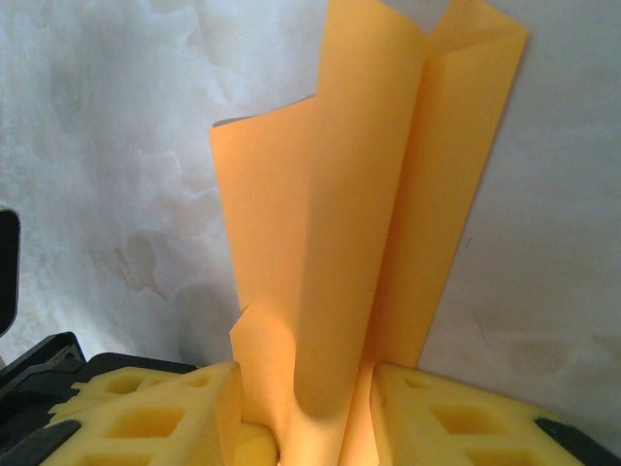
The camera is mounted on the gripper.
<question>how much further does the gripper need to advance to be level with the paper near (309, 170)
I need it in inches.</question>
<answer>0.7in</answer>
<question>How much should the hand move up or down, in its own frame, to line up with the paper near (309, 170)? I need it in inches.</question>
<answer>up: 1.9in</answer>
